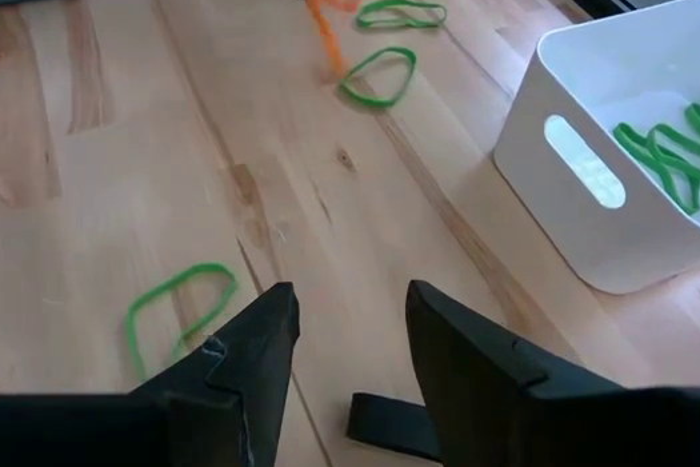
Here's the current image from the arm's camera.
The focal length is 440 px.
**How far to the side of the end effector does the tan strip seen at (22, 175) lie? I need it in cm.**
Left by 19.4 centimetres

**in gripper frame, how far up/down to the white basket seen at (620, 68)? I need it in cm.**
Up by 5.6 centimetres

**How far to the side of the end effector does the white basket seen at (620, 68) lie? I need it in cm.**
Right by 19.4 centimetres

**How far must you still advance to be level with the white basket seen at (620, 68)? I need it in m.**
0.215 metres

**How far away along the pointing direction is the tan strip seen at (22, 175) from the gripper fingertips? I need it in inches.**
6.4 inches

